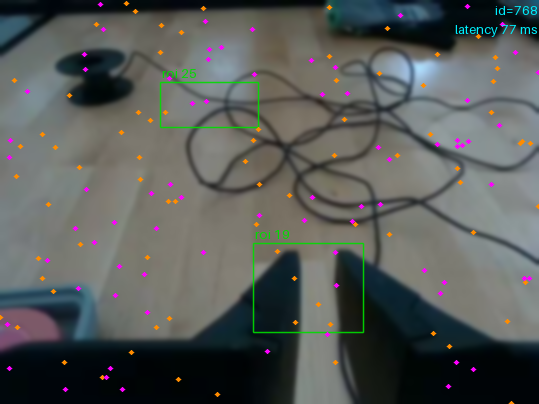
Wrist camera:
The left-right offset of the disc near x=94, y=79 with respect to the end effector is 20.2cm to the left.
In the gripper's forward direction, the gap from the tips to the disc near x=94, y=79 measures 29.0cm.
